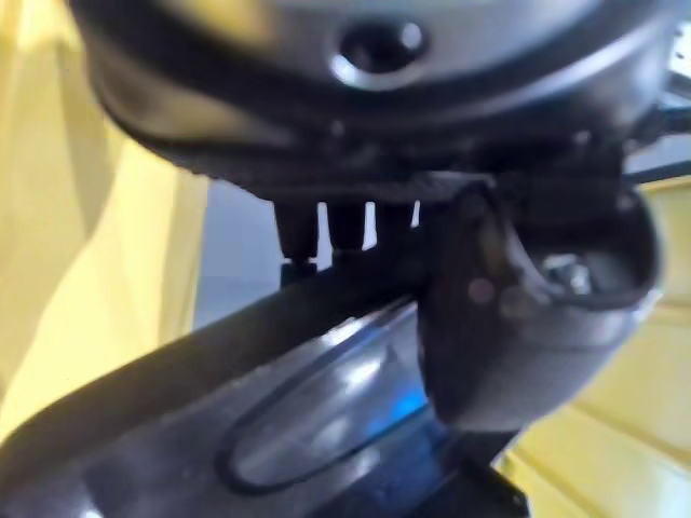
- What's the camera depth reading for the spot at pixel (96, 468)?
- about 0.062 m
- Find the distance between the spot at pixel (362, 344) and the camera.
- about 0.085 m
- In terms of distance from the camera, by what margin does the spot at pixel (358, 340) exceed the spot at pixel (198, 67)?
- about 0.040 m
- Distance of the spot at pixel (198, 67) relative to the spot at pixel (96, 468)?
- about 0.074 m
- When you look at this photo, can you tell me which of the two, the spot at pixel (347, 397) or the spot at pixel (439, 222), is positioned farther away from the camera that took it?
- the spot at pixel (347, 397)
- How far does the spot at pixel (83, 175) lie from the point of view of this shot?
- about 0.215 m
